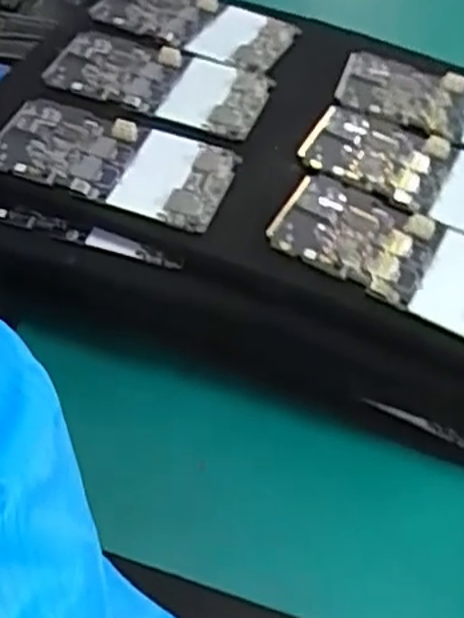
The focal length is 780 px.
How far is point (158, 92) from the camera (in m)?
0.467
